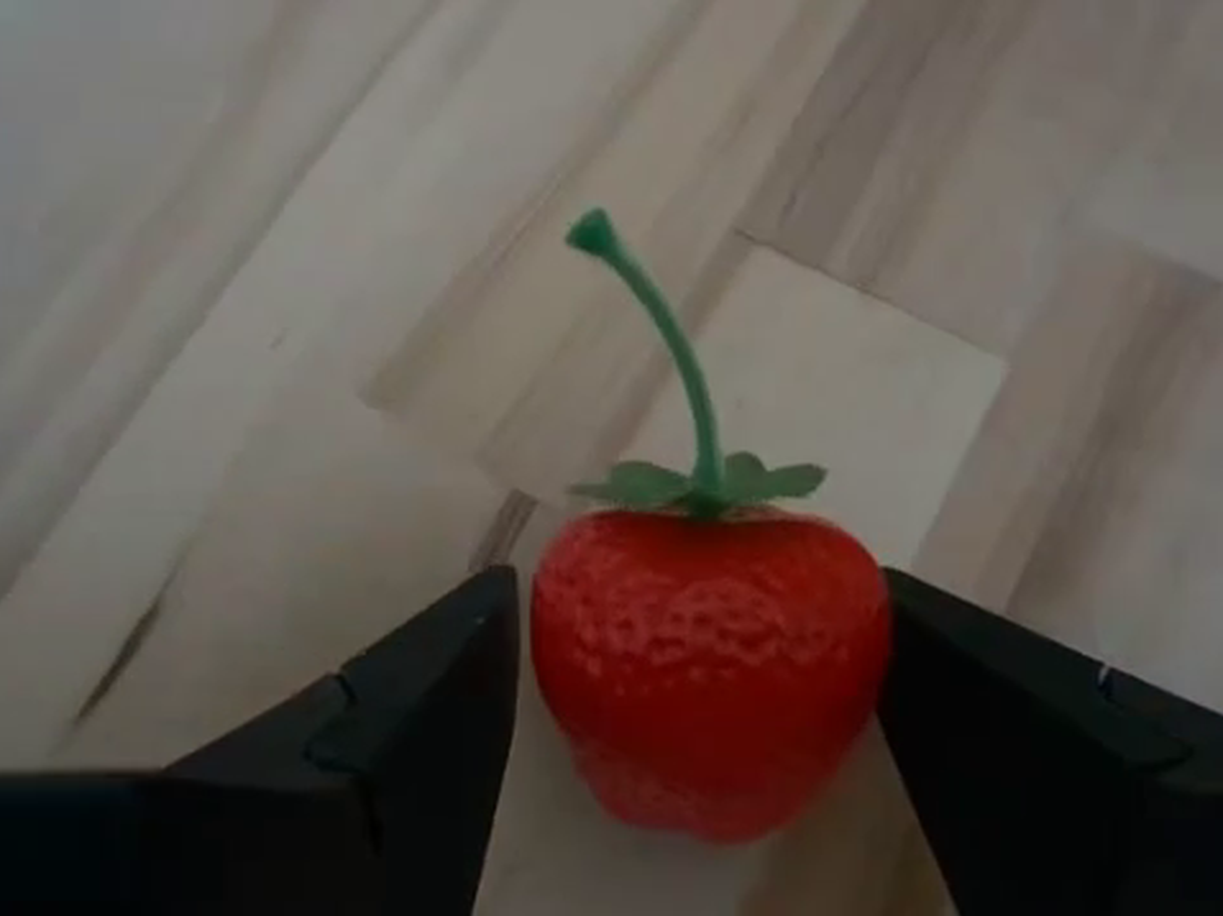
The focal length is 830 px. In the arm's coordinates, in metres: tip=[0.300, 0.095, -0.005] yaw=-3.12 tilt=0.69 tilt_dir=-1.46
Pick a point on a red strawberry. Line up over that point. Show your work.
Red strawberry: pixel (710, 612)
Going straight down, the gripper lands at: (694, 613)
Gap right in the picture: about 0.002 m
Gap up in the picture: about -0.004 m
Picture right, in the arm's axes = (cos(yaw), sin(yaw)) = (cos(-3.12), sin(-3.12)) = (-1.000, -0.022)
Picture up, in the arm's axes = (-sin(yaw), cos(yaw)) = (0.022, -1.000)
Move = gap right * picture right + gap up * picture up = 0.002 * (-1.000, -0.022) + (-0.004) * (0.022, -1.000) = (-0.002, 0.004) m
Target = tip + move = (0.300, 0.095) + (-0.002, 0.004) = (0.298, 0.099) m
Length of the move = sqrt((-0.002)^2 + 0.004^2) = 0.004 m
Lined up before the move (within 0.02 m)? 0.004 < 0.02, so yes
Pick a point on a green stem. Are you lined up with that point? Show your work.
Green stem: pixel (592, 239)
Going straight down, the gripper lands at: (694, 613)
Gap right in the picture: about -0.014 m
Gap up in the picture: about 0.058 m
Picture right, in the arm's axes = (cos(yaw), sin(yaw)) = (cos(-3.12), sin(-3.12)) = (-1.000, -0.022)
Picture up, in the arm's axes = (-sin(yaw), cos(yaw)) = (0.022, -1.000)
Move = gap right * picture right + gap up * picture up = -0.014 * (-1.000, -0.022) + 0.058 * (0.022, -1.000) = (0.015, -0.058) m
Target = tip + move = (0.300, 0.095) + (0.015, -0.058) = (0.315, 0.037) m
Length of the move = sqrt(0.015^2 + (-0.058)^2) = 0.060 m
Lined up (within 0.02 m)? 0.060 >= 0.02, so no
